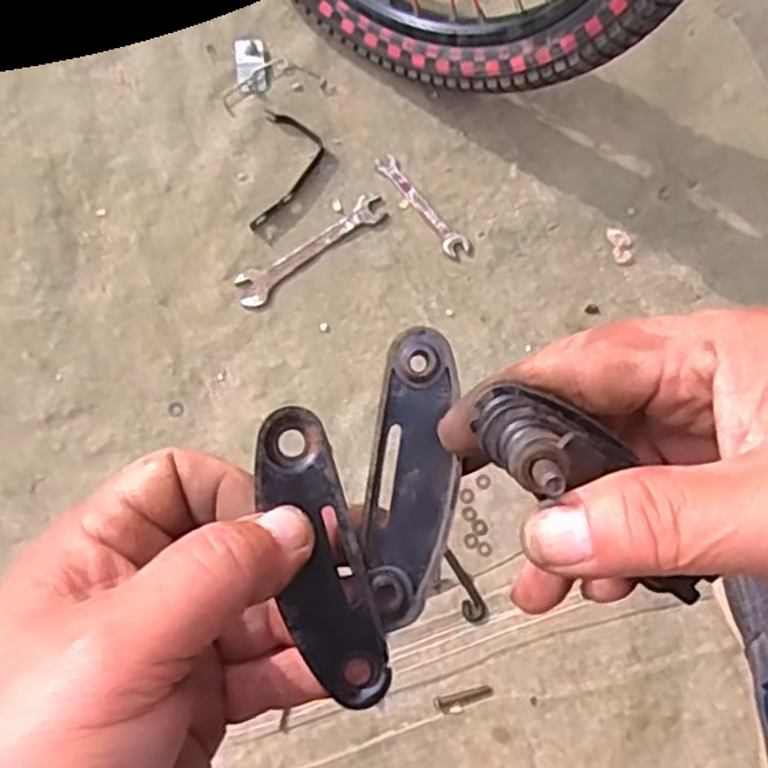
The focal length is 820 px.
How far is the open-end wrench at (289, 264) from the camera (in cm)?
72.6
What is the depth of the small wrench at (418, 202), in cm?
73.2
